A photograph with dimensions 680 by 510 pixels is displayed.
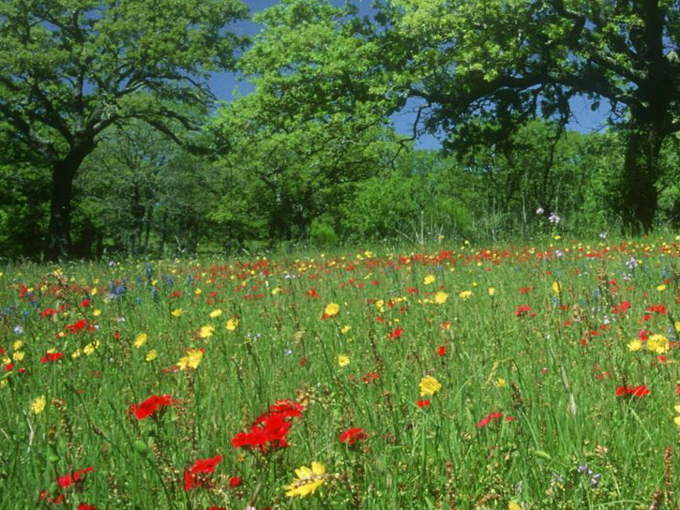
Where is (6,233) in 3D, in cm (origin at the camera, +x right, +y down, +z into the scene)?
(-1754, -170, 4875)

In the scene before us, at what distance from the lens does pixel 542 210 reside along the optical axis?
13170mm

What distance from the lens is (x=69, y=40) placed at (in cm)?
3290

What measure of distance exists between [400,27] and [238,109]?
13.9ft

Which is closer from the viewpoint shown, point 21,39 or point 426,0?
point 426,0

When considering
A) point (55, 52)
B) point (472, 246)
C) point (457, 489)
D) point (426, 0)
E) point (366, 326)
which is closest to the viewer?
point (457, 489)

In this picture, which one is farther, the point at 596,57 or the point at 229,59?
the point at 229,59

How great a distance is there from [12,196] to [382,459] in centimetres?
4935

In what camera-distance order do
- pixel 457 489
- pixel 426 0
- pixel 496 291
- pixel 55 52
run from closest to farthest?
pixel 457 489 → pixel 496 291 → pixel 426 0 → pixel 55 52

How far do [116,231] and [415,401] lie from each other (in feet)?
146

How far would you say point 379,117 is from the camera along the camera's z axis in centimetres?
1657

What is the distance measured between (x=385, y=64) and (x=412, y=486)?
15491 mm

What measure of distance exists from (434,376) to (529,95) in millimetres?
16075

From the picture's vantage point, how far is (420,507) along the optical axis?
7.14ft

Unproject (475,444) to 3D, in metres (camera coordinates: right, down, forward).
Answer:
(0.43, 0.58, 2.44)

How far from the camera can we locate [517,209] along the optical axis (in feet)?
46.0

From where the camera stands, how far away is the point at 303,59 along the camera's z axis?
17.7 m

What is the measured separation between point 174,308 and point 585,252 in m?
4.07

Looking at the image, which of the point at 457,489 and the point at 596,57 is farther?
the point at 596,57

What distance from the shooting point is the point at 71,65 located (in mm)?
32145

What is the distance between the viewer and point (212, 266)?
401 inches

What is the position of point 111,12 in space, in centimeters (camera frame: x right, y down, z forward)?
(-859, -967, 3198)

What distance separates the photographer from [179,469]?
246 cm
